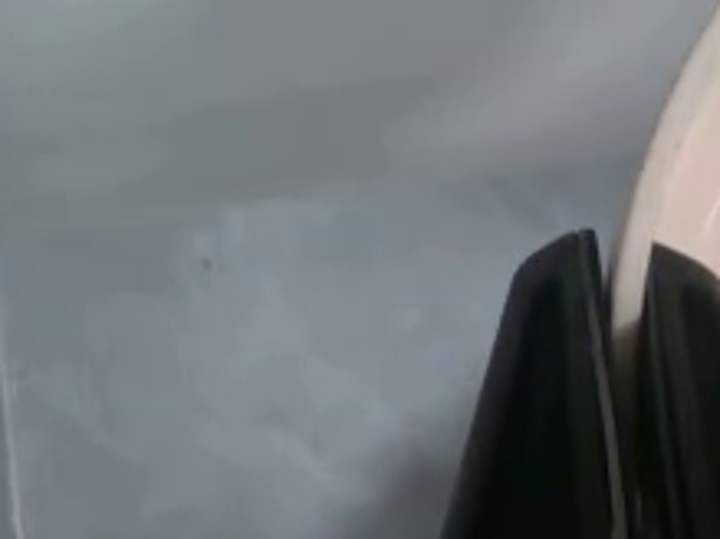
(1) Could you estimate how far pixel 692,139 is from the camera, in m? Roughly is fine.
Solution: That's 0.11 m.
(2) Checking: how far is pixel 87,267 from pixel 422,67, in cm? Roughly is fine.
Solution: My estimate is 37 cm.
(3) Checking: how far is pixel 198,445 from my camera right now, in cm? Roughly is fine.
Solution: It's roughly 70 cm from the lens.
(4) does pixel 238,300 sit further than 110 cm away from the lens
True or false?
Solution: false
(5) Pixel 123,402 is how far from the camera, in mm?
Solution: It's about 704 mm away.
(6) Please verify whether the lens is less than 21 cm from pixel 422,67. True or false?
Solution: false
